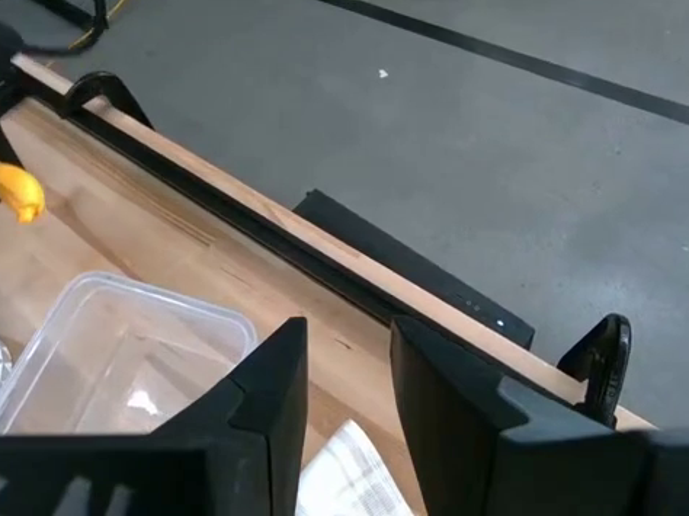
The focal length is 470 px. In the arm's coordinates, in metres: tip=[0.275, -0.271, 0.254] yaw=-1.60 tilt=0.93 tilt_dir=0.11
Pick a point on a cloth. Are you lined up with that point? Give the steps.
Cloth: pixel (348, 487)
Where the gripper would land if lowered straight down: (389, 474)
Gap right in the image ~ -0.028 m
Gap up in the image ~ -0.009 m
Image right, in the arm's axes = (cos(yaw), sin(yaw)) = (cos(-1.60), sin(-1.60)) = (-0.029, -1.000)
Image up, in the arm's axes = (-sin(yaw), cos(yaw)) = (1.000, -0.029)
Move = gap right * image right + gap up * image up = -0.028 * (-0.029, -1.000) + (-0.009) * (1.000, -0.029) = (-0.008, 0.028) m
Target = tip + move = (0.275, -0.271) + (-0.008, 0.028) = (0.267, -0.243) m
Length of the move = sqrt((-0.008)**2 + 0.028**2) = 0.029 m
Lined up (within 0.02 m)? 0.029 >= 0.02, so no
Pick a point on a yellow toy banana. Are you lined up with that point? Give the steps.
Yellow toy banana: pixel (12, 182)
Where the gripper would land if lowered straight down: (389, 474)
Gap right in the image ~ -0.280 m
Gap up in the image ~ 0.205 m
Image right, in the arm's axes = (cos(yaw), sin(yaw)) = (cos(-1.60), sin(-1.60)) = (-0.029, -1.000)
Image up, in the arm's axes = (-sin(yaw), cos(yaw)) = (1.000, -0.029)
Move = gap right * image right + gap up * image up = -0.280 * (-0.029, -1.000) + 0.205 * (1.000, -0.029) = (0.213, 0.274) m
Target = tip + move = (0.275, -0.271) + (0.213, 0.274) = (0.488, 0.003) m
Length of the move = sqrt(0.213**2 + 0.274**2) = 0.347 m
Lined up (within 0.02 m)? 0.347 >= 0.02, so no
